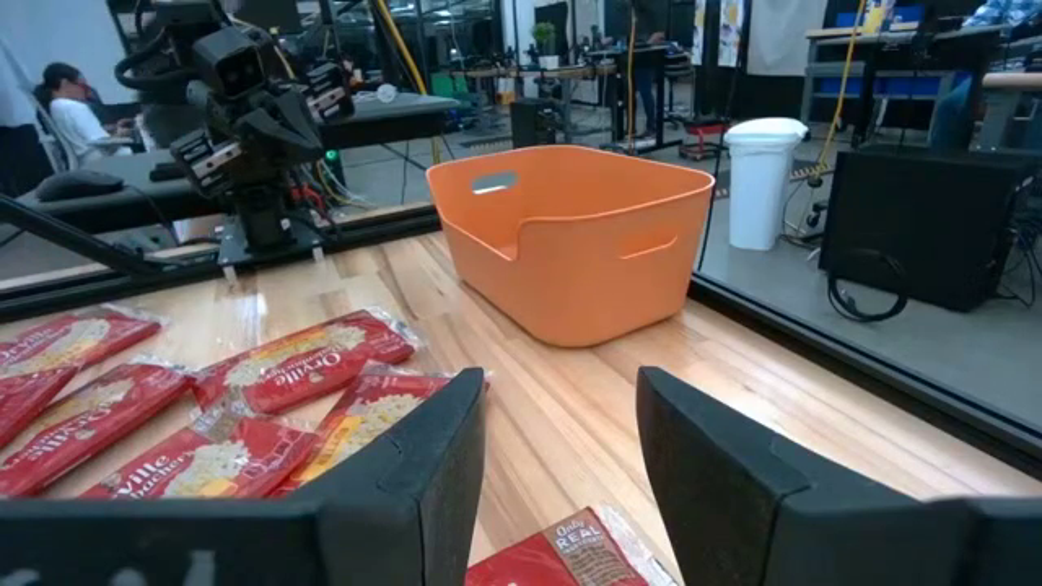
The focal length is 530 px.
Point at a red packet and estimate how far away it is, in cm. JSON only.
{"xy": [74, 341], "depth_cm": 49.8}
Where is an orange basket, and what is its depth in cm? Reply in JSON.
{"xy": [573, 220], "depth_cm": 37.7}
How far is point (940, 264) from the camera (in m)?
1.981
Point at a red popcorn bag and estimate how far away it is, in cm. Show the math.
Position in the image: (295, 368)
Opposite edges: (201, 406), (403, 327)
Apparent size = sqrt((403 - 201)^2 + (406 - 327)^2) = 217 px
Real size ≈ 16.9 cm
Depth = focal length * real size / apparent size = 530 * 16.9 / 217 = 41.3 cm
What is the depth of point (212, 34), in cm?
47.8
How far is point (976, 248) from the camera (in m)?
1.893
